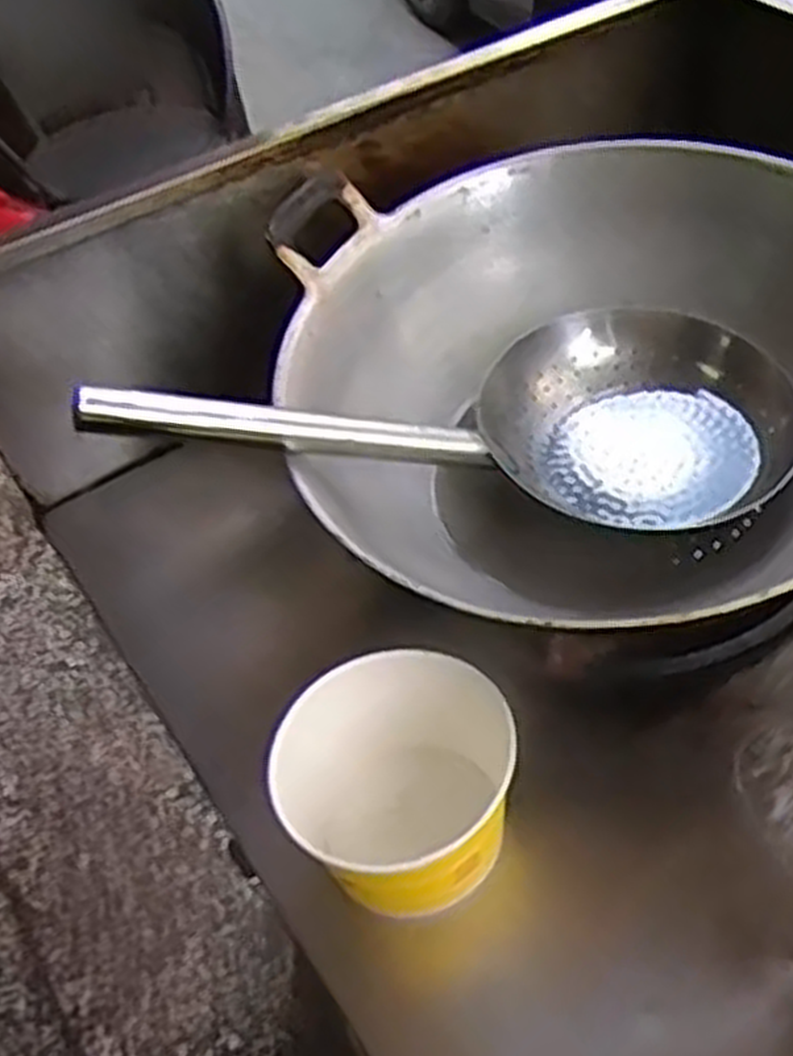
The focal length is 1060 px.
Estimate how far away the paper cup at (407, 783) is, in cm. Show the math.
Edges: (392, 650), (392, 919)
Physical size ≈ 13.8 cm
Apparent size = 919 - 650 = 269 px
Depth = focal length * physical size / apparent size = 1060 * 13.8 / 269 = 54.4 cm
